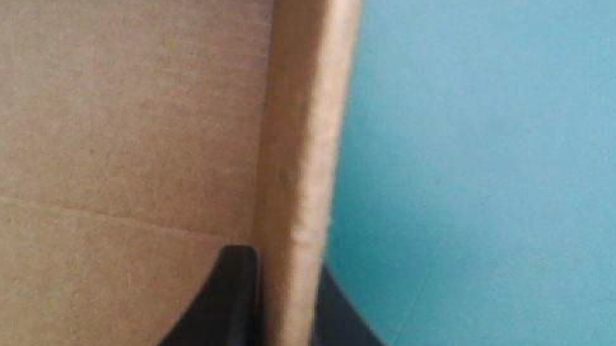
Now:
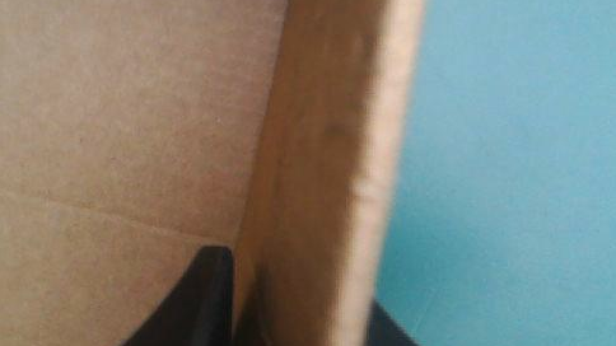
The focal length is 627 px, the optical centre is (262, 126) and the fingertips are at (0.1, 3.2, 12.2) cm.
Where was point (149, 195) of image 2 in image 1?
[158, 198]
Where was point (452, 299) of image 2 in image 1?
[443, 301]
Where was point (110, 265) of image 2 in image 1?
[127, 264]
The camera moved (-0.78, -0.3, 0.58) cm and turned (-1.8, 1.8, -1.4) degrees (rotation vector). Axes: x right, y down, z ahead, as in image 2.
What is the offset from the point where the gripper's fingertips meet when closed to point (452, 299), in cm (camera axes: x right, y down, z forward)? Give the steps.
Match in image 1: (443, 301)
Lens distortion: small
With the camera's turn undone = (443, 301) rotated by (1.8, -1.8, 1.4) degrees = (416, 283)
Shift in x = 416 - 452 = -36 px
Pixels from centre = 416 - 262 = 154 px
Depth = (focal length * move right - pixels from centre * move ahead) / shift = (627 * (-0.78) - 154 * 0.58) / (-36) = (-489.06 - 89.32) / (-36) = -578.38 / (-36) = 16.1 cm
Right of the camera = (x - centre x) * depth / focal length = (452 - 262) * 16.1 / 627 = 4.9 cm
Down from the camera = (y - centre y) * depth / focal length = (299 - 126) * 16.1 / 627 = 4.4 cm
From the fingertips = (right, down, depth) - fingertips = (4.9, 4.4, 16.1) - (0.1, 3.2, 12.2) = (4.8, 1.2, 3.9) cm
Is that point where the fingertips would close? no
